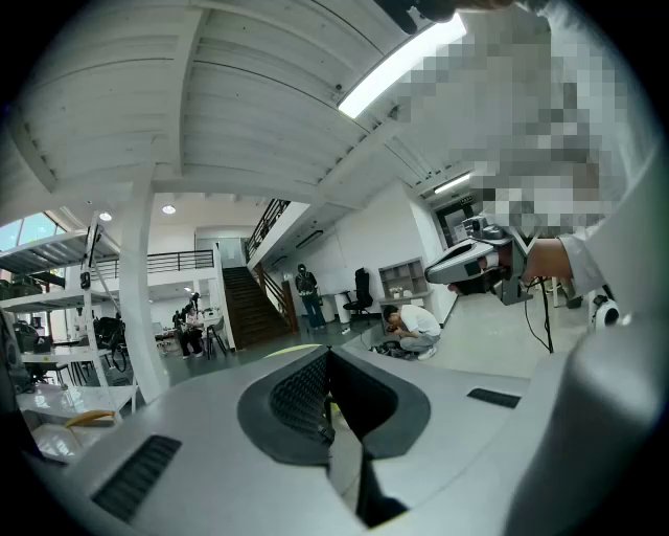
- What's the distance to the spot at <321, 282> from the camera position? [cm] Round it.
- around 470cm
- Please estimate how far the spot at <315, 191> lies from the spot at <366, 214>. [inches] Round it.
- around 55in
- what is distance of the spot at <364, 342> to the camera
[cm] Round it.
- around 247cm
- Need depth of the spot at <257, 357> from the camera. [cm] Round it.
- around 230cm
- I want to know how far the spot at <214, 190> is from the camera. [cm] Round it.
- around 157cm
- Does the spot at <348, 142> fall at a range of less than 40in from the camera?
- no
